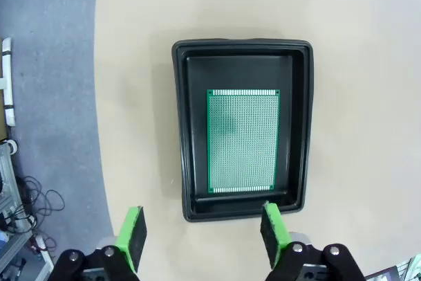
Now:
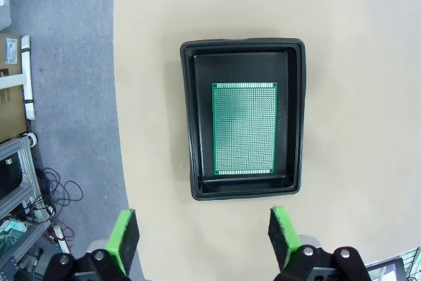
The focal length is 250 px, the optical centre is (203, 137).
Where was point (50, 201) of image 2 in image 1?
[32, 210]
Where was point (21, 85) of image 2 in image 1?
[1, 90]
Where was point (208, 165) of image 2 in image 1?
[201, 181]
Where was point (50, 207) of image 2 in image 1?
[32, 217]
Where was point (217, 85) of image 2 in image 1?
[213, 92]
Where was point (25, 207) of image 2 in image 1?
[6, 217]
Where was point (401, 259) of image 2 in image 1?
[395, 267]
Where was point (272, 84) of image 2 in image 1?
[274, 92]
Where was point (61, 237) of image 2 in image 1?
[43, 248]
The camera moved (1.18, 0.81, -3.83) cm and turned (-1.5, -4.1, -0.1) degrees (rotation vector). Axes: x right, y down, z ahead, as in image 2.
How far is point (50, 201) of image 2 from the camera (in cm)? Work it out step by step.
Same point in image 1: (32, 210)
Lens distortion: too large to triangulate
Depth by eye ≈ 137.7 cm
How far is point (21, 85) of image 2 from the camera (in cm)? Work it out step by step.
Same point in image 1: (1, 90)
Lens distortion: too large to triangulate
Depth by eye ≈ 114.1 cm
